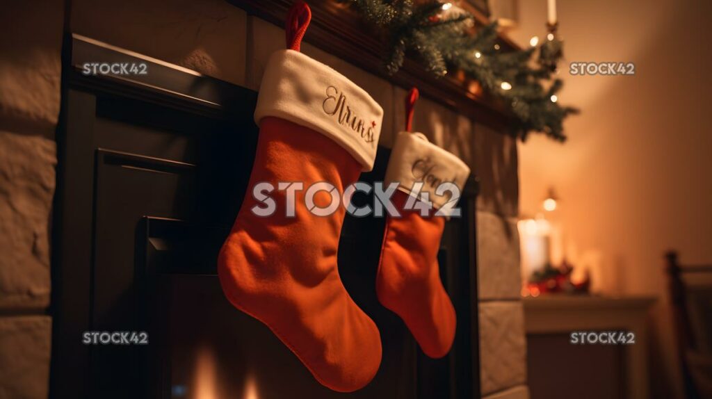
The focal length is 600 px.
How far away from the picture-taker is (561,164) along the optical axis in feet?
10.3

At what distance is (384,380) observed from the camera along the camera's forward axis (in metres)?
1.23

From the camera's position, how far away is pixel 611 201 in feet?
9.52

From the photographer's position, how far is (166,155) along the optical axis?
2.79ft

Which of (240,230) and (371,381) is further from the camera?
(371,381)

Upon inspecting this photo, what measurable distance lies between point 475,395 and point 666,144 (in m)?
1.81

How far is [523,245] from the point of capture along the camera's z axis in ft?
9.95

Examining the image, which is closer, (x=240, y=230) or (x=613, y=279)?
(x=240, y=230)

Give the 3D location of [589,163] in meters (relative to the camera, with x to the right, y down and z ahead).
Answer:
(1.18, -0.18, 3.01)

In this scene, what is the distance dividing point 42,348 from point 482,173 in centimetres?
121

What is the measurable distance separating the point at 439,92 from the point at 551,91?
43cm

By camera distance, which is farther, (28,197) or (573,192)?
(573,192)

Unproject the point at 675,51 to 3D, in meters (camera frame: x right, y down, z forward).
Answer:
(1.44, -0.67, 2.69)

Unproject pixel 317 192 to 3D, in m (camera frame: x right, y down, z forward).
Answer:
(-0.06, -0.01, 0.91)

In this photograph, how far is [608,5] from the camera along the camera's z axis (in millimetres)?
2902

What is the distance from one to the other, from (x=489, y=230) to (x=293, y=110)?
2.93ft

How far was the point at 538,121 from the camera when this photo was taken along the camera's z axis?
5.45 ft

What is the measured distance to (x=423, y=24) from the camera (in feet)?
3.79

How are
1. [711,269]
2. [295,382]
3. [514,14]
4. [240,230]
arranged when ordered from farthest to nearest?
[711,269] → [514,14] → [295,382] → [240,230]

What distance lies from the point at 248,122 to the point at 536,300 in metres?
1.56

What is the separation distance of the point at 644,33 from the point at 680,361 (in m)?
1.48

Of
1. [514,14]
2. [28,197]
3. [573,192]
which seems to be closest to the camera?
[28,197]

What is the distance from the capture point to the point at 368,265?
1216 mm
